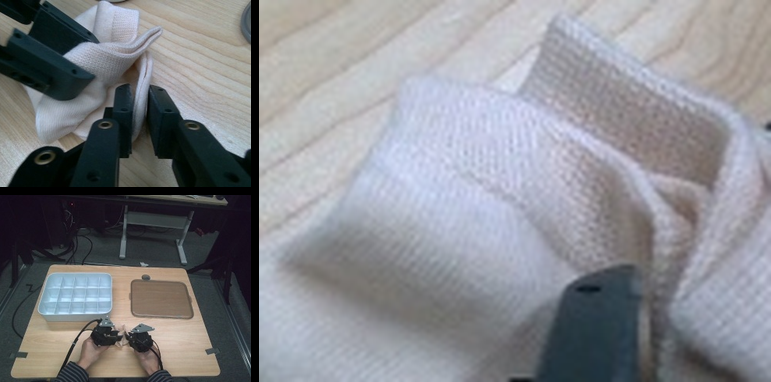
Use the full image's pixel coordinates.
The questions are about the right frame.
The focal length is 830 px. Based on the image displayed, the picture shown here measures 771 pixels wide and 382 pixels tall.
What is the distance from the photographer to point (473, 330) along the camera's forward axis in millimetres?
90

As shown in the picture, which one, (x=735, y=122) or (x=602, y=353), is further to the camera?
(x=735, y=122)

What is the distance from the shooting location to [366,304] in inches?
3.53

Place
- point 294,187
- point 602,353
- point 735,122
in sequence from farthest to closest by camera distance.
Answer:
1. point 294,187
2. point 735,122
3. point 602,353

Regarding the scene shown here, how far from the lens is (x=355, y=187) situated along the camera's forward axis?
0.088 m

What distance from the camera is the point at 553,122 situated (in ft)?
0.326

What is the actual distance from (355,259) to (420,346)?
12 millimetres

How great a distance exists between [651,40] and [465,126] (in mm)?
81

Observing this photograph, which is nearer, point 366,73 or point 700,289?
point 700,289

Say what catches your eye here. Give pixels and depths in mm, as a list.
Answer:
- cloth (689, 274): 89 mm

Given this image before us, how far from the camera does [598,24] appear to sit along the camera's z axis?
0.168m

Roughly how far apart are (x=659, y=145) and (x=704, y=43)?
0.245 ft

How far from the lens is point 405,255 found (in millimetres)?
87

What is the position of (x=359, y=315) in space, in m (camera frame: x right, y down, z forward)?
(-0.016, 0.013, 0.090)

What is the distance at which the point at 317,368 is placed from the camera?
88 millimetres

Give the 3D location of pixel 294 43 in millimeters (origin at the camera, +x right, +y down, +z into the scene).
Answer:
(-38, -25, 157)

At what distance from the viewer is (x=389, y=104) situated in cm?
15.2
